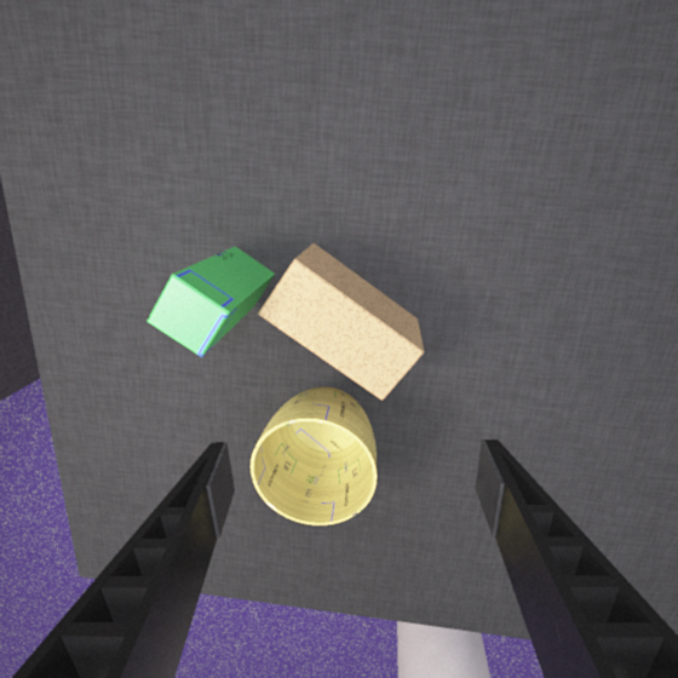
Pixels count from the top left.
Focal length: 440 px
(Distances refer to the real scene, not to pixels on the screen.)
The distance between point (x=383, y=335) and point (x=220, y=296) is 7.5 cm.
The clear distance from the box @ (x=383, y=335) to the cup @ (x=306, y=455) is 2.2 cm.
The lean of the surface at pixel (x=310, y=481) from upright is 10 deg.
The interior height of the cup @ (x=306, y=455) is 5.4 cm.
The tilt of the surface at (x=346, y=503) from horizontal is 88 deg.
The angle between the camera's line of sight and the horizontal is 69 deg.
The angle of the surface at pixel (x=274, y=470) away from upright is 5 deg.
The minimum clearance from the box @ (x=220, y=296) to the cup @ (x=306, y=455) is 5.2 cm.
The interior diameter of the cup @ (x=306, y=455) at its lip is 6.3 cm.
